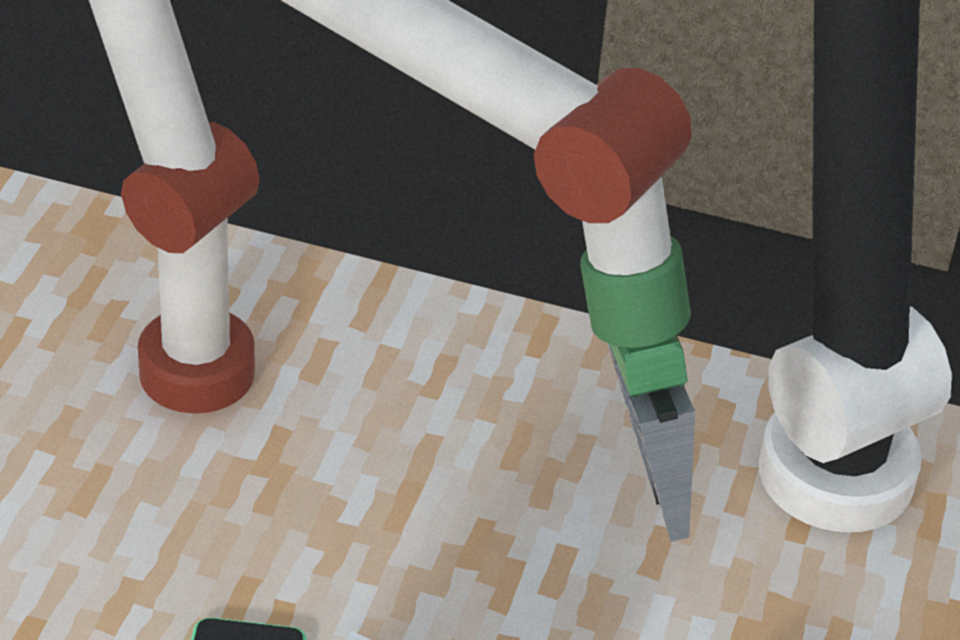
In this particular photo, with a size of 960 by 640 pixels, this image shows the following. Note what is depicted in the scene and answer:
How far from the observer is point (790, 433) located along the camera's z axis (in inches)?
58.69

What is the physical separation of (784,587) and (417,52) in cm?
46.0

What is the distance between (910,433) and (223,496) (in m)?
0.470

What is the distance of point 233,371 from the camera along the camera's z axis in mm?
1537

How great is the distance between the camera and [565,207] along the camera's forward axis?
1.230 meters

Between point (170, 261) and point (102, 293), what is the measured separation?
0.569ft

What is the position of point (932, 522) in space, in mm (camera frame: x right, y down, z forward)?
(308, 138, 1519)

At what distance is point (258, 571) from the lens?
1.450 m

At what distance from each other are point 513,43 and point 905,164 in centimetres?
28.5

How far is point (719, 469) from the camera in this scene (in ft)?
5.062

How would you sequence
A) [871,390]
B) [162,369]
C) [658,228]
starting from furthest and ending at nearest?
[162,369] → [871,390] → [658,228]

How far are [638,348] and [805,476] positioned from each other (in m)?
0.271

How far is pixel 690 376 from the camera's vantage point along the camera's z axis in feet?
5.279

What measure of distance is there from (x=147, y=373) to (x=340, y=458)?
0.146 metres

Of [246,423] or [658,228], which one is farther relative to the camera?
[246,423]

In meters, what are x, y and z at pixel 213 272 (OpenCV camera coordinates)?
(-0.178, -0.032, 1.487)

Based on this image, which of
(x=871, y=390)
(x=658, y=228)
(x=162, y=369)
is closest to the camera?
(x=658, y=228)

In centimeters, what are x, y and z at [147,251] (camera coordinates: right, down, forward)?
(-24.9, -5.1, 167.2)

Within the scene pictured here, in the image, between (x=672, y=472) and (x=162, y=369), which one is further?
(x=162, y=369)

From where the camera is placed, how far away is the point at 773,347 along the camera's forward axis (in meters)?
2.978

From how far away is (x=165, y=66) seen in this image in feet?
4.568

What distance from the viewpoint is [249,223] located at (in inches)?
121.92
